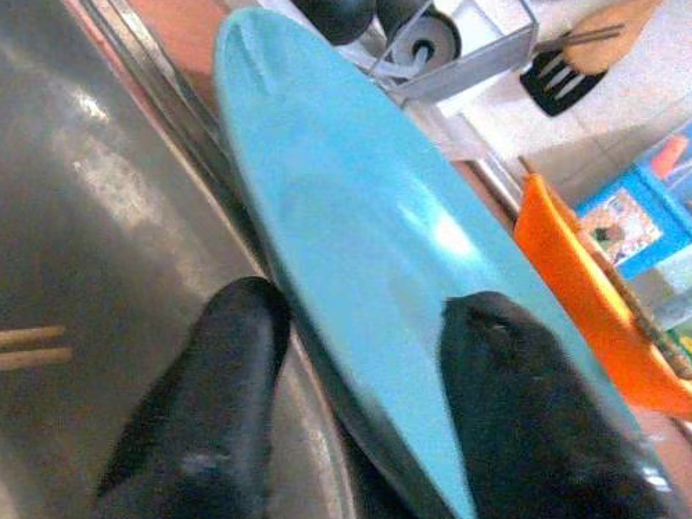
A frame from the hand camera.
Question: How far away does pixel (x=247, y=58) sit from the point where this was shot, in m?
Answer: It's 0.17 m away.

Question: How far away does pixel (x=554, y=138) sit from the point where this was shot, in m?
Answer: It's 0.73 m away.

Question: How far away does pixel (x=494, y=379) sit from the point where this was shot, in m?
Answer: It's 0.08 m away.

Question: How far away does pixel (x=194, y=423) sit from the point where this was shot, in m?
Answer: It's 0.06 m away.

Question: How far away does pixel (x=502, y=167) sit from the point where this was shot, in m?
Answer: It's 0.74 m away.

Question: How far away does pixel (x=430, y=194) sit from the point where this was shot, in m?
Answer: It's 0.27 m away.

